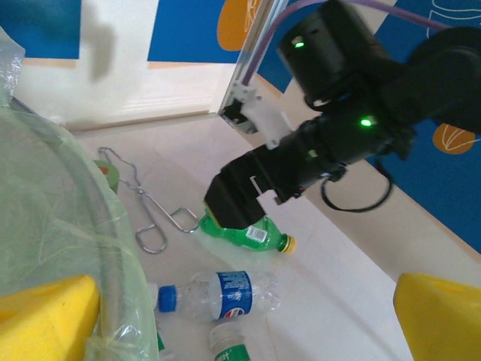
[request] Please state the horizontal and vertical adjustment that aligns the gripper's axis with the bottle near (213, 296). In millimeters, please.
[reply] Left by 37 mm, down by 211 mm.
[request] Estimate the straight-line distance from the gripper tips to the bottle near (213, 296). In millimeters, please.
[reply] About 288 mm.
